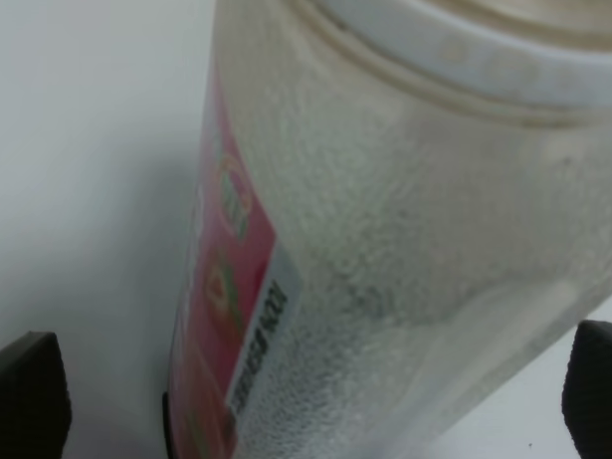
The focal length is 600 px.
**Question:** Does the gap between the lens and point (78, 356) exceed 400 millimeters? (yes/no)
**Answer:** No.

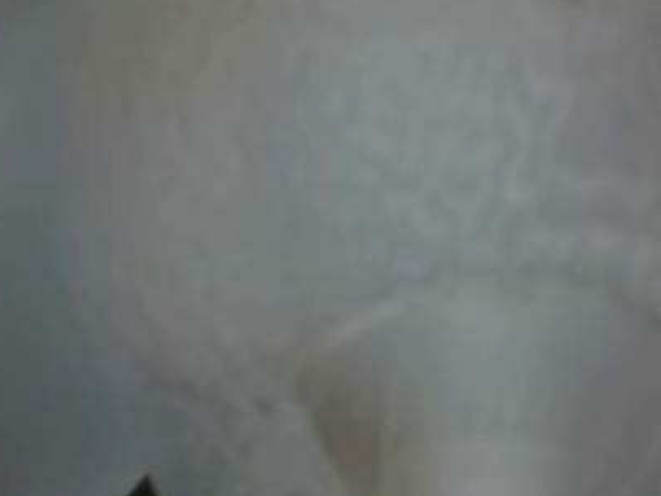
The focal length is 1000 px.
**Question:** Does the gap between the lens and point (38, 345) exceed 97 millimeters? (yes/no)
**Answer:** Yes.

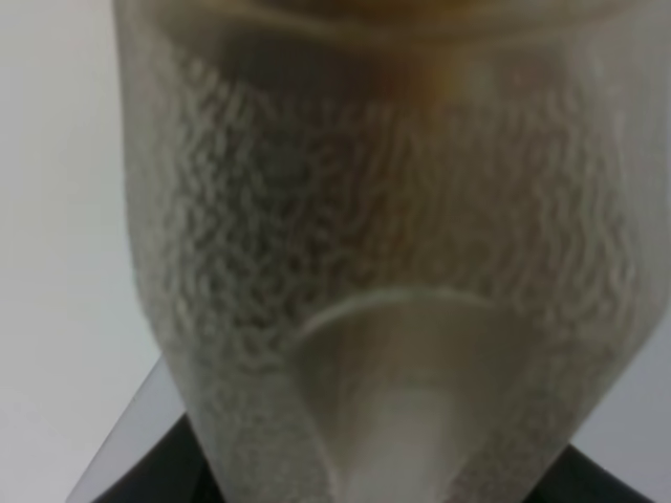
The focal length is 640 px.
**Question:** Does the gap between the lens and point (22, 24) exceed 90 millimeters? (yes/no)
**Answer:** Yes.

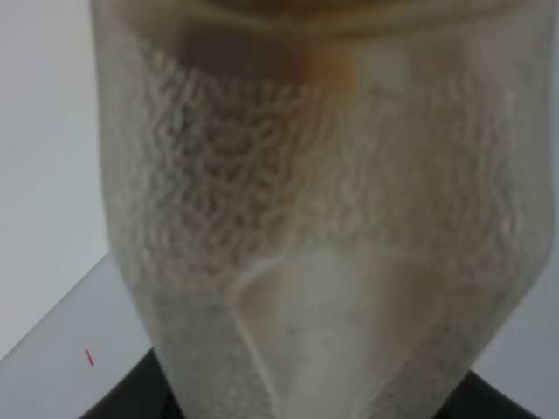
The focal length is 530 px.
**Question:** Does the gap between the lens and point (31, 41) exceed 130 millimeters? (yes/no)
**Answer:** Yes.

